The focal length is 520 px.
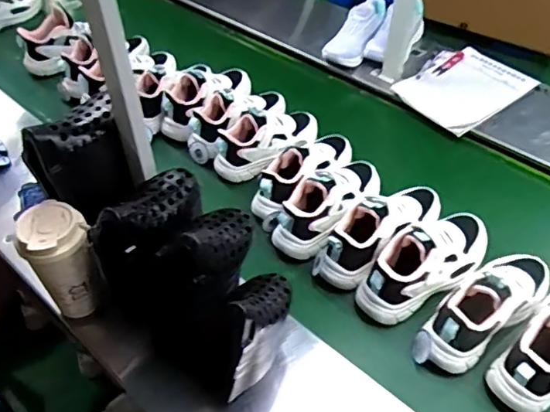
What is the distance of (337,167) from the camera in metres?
0.966

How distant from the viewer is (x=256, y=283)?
0.655 metres

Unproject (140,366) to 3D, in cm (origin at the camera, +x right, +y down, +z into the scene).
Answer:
(-22.4, 26.7, 86.0)

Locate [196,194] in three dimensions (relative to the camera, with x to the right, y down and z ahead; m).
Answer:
(-0.103, -0.015, 0.678)

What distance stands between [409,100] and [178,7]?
33.43 inches

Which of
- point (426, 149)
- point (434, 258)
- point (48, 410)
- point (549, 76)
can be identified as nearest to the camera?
point (434, 258)

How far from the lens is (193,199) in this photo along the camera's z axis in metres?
0.673

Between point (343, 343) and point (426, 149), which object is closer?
point (343, 343)

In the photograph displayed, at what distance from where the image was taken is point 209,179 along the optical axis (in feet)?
3.297

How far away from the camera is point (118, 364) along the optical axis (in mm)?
851

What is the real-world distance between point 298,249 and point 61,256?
37.1 cm

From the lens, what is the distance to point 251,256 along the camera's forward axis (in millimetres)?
896

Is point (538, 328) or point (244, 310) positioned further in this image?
point (538, 328)

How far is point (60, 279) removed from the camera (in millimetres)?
673

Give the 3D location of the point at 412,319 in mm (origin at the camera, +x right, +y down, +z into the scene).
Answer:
(208, 172, 795)

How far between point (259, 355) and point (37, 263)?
296mm

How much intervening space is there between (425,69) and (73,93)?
79.6 centimetres

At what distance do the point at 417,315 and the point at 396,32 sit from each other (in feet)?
2.012

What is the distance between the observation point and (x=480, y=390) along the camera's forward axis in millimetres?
727

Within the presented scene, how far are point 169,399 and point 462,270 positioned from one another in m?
0.485

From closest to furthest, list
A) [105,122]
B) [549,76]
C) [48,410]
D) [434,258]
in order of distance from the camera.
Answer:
[105,122] → [434,258] → [48,410] → [549,76]

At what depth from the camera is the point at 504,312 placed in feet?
2.299

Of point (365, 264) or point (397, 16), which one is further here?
point (397, 16)
